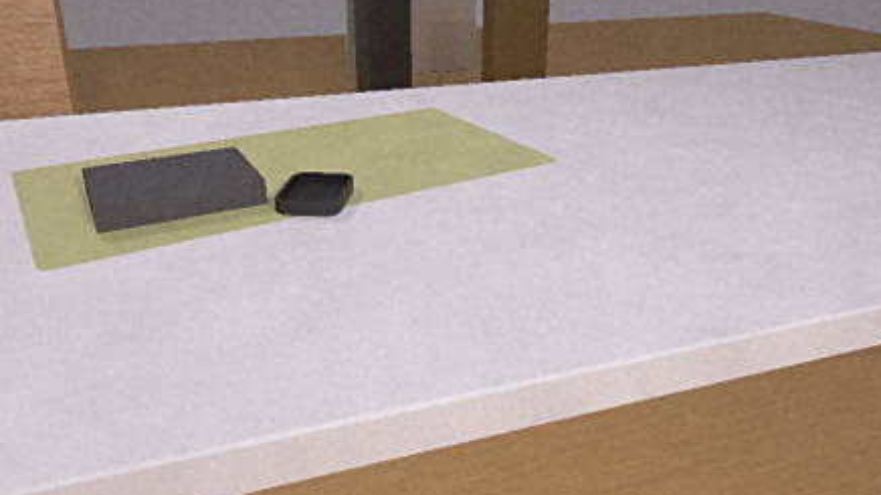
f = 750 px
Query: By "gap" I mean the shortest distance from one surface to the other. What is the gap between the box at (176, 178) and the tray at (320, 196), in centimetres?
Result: Around 0.9 centimeters.
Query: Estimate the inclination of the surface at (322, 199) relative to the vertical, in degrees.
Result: Around 84°.
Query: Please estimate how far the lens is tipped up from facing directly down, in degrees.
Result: Around 65°.
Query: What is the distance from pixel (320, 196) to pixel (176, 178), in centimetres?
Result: Around 11.0 centimeters.
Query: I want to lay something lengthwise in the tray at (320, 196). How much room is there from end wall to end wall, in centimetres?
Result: Around 6.1 centimeters.
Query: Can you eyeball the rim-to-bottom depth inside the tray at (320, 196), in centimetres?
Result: Around 0.8 centimeters.
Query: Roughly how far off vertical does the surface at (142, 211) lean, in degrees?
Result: Around 1°.
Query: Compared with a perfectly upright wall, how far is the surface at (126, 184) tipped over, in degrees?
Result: Around 90°.
